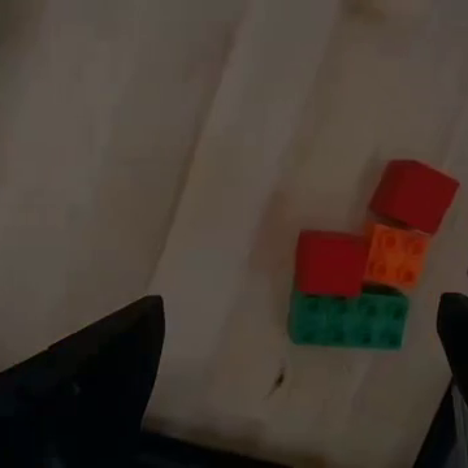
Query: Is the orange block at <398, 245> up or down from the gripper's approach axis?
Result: Down
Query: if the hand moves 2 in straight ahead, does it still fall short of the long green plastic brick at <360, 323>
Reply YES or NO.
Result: YES
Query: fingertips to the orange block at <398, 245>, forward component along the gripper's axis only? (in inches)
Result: Around 4.4 in
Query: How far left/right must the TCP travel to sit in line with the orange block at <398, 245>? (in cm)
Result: 5.9 cm to the right
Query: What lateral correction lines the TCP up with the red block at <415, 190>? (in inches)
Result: 2.6 in to the right
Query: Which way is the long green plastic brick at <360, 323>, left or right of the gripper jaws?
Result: Right
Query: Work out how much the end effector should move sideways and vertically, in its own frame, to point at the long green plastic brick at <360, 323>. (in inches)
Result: 1.6 in to the right, 2.7 in down
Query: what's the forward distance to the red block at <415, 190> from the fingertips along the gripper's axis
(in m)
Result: Around 0.114 m
